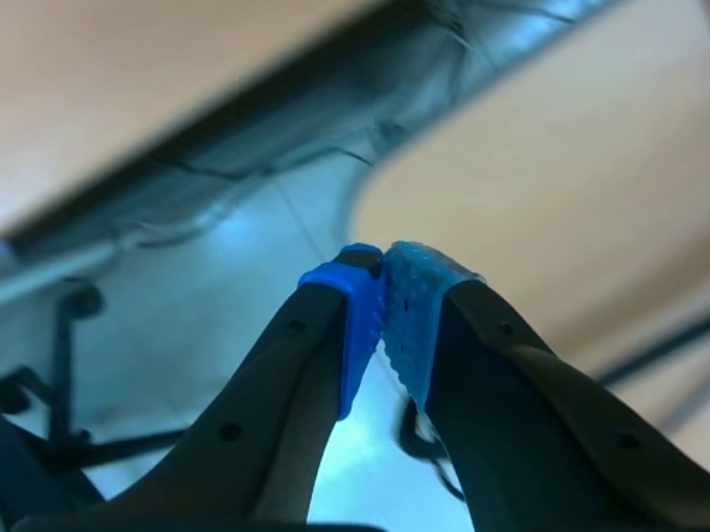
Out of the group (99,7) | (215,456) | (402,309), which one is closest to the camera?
(215,456)

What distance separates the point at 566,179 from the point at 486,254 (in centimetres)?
6.3

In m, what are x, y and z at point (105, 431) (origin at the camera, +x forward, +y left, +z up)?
(1.212, 0.553, -0.366)

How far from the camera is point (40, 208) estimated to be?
0.356 metres

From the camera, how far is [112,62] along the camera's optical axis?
329 millimetres

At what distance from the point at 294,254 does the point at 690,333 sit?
2.696 ft

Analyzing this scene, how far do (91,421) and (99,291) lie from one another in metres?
0.302

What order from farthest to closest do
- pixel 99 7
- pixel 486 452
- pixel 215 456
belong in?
pixel 99 7, pixel 486 452, pixel 215 456

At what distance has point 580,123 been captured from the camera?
0.319 m

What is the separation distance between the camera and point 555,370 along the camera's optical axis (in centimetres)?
8.0

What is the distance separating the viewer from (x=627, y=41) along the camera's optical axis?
1.013 feet

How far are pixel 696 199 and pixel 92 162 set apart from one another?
0.365m

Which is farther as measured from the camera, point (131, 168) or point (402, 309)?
point (131, 168)

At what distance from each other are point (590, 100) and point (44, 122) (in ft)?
1.082

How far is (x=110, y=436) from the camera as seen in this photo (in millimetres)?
1212

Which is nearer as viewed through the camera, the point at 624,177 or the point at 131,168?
the point at 624,177

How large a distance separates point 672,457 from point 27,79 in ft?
1.259

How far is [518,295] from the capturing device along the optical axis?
342 millimetres

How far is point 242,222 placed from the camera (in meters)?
1.087

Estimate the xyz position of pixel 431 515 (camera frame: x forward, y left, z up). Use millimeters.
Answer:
(1154, -155, -512)

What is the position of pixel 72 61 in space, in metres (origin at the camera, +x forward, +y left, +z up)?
(0.328, 0.173, 0.126)

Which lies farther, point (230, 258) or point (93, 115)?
point (230, 258)

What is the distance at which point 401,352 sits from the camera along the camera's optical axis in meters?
0.125
